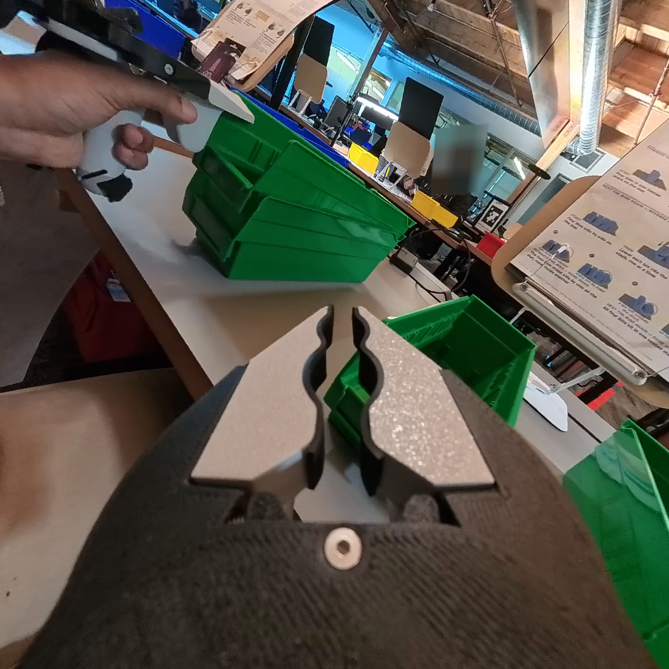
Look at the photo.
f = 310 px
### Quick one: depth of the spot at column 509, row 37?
4.911 meters.

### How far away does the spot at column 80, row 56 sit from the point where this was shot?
Approximately 0.212 meters.

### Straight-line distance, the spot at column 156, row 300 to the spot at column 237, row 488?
approx 0.245 meters

